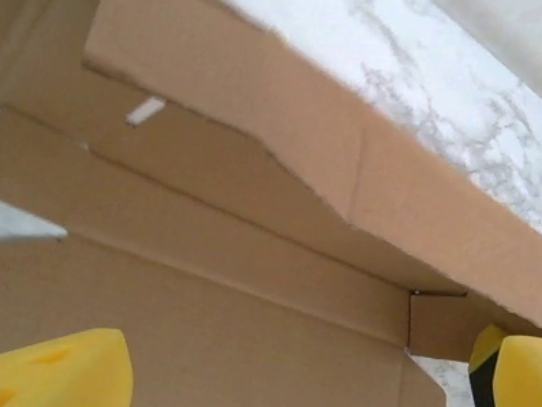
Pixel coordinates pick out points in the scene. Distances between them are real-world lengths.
[request] Quick check: how far is point 227,55 from point 350,94? Roughly is fine.
[reply] 50 mm
[request] Can you tell how far point 21,254 is from the camera? Roughly is fine.
[reply] 268 mm
[request] Which is the far one, point 243,323 or point 370,206?
[reply] point 243,323
